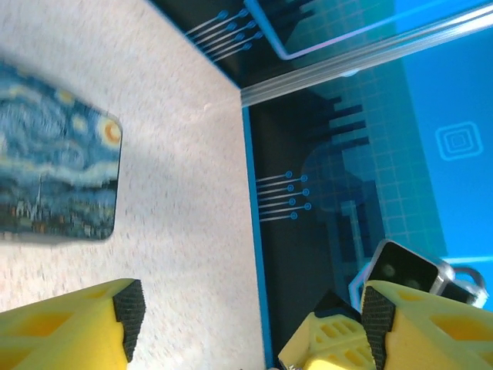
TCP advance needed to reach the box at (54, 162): 157mm
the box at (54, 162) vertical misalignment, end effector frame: down 23mm
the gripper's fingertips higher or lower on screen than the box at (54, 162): lower
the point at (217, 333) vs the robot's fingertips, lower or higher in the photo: lower
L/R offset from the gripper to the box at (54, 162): left 163mm
